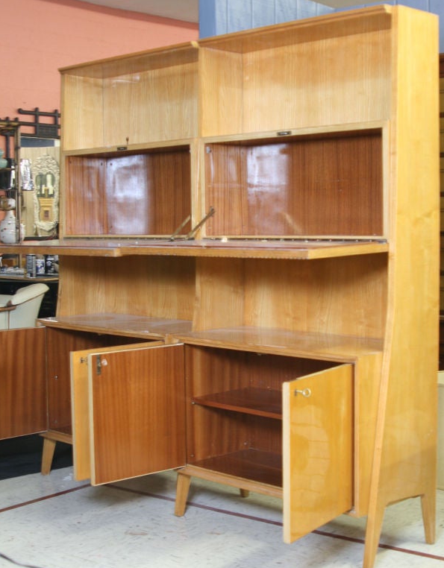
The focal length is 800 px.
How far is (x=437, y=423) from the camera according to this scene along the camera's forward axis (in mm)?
3641

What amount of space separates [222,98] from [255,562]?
6.61 feet

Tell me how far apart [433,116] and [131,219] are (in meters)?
1.77

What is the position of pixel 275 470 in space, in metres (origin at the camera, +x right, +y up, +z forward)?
(0.23, -0.81, 3.46)

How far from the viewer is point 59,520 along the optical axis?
3569 millimetres

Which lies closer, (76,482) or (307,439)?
(307,439)

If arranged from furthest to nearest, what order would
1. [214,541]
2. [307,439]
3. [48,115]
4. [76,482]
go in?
1. [48,115]
2. [76,482]
3. [214,541]
4. [307,439]

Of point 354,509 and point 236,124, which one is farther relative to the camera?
point 236,124

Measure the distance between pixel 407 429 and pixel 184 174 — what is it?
1700mm

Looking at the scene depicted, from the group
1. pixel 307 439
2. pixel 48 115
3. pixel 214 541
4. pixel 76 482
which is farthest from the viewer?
pixel 48 115

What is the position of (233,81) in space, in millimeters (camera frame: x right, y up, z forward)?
(55, 938, 3688)

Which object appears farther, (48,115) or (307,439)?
(48,115)

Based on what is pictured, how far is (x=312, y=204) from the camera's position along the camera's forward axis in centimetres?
359

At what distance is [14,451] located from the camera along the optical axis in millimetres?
4565

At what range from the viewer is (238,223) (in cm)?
378

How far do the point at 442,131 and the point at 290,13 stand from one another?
3.76ft

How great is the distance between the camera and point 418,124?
122 inches

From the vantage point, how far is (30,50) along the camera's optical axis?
7886 millimetres

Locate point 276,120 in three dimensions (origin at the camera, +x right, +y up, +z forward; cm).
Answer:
(25, 75, 366)

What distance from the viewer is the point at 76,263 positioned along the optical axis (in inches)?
172

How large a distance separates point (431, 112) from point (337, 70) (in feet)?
1.58

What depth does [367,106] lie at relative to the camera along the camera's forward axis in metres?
3.34

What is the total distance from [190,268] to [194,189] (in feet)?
1.90
